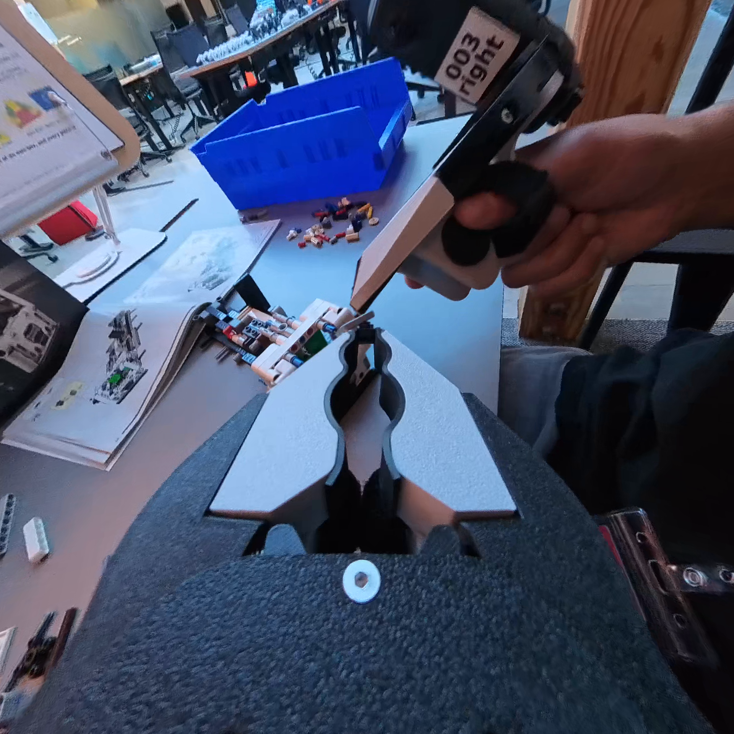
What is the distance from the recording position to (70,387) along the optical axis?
1.134ft

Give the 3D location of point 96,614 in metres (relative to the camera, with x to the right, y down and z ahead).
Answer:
(-0.043, 0.039, 0.049)

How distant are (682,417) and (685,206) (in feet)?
0.386

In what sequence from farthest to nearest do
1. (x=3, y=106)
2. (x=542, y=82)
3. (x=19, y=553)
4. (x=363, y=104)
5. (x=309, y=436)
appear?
(x=363, y=104), (x=3, y=106), (x=19, y=553), (x=542, y=82), (x=309, y=436)

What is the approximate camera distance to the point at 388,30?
16.7cm

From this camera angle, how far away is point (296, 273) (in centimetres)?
37.6

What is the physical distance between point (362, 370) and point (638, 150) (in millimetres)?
195

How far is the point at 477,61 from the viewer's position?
0.171 metres

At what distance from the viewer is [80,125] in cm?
43.2

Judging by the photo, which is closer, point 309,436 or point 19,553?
point 309,436

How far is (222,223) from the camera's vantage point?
53.0 cm

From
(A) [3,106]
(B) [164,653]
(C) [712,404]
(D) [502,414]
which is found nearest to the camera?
(B) [164,653]

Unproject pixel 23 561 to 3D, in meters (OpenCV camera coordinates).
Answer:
(-0.261, 0.148, 0.234)

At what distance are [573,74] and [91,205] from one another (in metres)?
5.441

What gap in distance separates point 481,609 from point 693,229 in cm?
24.5

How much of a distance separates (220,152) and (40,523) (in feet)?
1.593

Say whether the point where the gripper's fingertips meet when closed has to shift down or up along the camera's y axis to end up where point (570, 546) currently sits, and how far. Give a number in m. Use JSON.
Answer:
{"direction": "down", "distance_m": 0.048}

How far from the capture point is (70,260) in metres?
2.891

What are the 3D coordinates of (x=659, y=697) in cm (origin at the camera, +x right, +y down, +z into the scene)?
(3.9, 4.4, 4.1)

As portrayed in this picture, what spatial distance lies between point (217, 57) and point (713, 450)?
3.895 m

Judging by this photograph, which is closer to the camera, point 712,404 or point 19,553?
point 712,404

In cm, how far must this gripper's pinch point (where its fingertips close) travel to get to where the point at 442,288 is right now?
6.0

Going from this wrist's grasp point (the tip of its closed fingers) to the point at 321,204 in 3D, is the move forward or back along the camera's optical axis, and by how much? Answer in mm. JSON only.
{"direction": "forward", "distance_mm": 321}

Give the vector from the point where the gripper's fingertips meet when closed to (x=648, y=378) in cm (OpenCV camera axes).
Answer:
(22.5, 2.3, 9.4)

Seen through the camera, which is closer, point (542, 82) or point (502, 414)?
point (542, 82)

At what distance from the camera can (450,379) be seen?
234 mm

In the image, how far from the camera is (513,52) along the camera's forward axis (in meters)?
0.163
